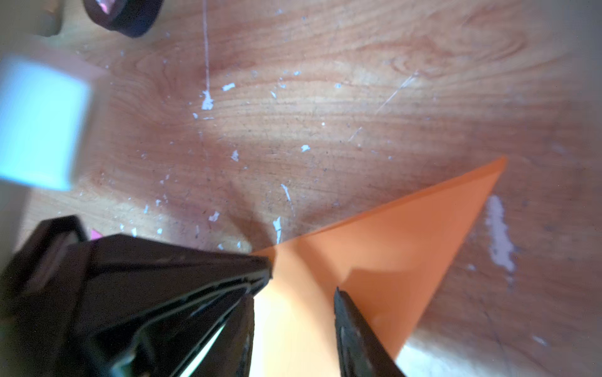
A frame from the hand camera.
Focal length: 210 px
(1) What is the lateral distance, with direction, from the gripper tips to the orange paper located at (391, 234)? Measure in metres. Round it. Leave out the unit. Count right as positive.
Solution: 0.05
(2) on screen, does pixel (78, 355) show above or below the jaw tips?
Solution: below
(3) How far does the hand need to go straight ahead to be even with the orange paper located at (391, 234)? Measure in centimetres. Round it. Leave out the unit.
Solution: 2
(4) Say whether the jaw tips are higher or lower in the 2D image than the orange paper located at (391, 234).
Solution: lower
